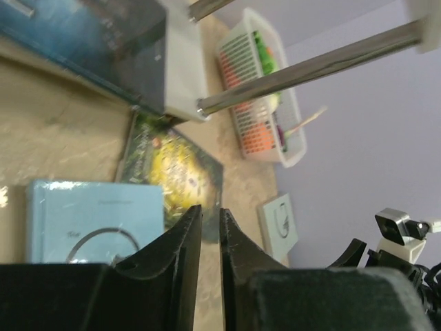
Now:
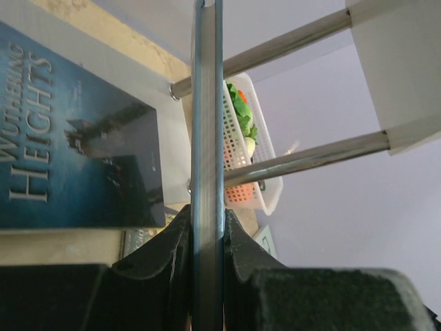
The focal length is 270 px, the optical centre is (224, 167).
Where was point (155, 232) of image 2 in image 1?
[160, 145]
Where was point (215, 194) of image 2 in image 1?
moved
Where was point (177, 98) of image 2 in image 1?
[195, 22]
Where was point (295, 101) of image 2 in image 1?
hidden
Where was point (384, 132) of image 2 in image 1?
[414, 23]
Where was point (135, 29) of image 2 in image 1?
out of view
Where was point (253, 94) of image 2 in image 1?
[280, 53]
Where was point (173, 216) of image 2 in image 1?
[182, 140]
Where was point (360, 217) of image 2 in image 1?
[389, 189]
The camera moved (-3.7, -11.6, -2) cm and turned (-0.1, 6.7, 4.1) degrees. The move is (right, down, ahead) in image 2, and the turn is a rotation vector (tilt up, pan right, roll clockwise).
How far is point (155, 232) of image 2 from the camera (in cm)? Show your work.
Same point in image 1: (160, 145)
Lens distortion: small
Without the rotation = (160, 145) rotated by (0.1, -6.7, -4.1) degrees = (124, 150)
Parallax in y = 150 - 232 = -82 px
Pixels from centre = 150 - 167 = -17 px
Depth = (focal length * move down - pixels from centre * move ahead) / parallax = (270 * (-11.6) - (-17) * (-2)) / (-82) = (-3132 - 34) / (-82) = -3166 / (-82) = 38.6 cm
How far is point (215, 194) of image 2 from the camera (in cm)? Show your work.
Same point in image 1: it moved, so can't triangulate
Depth by eye ≈ 10.1 cm
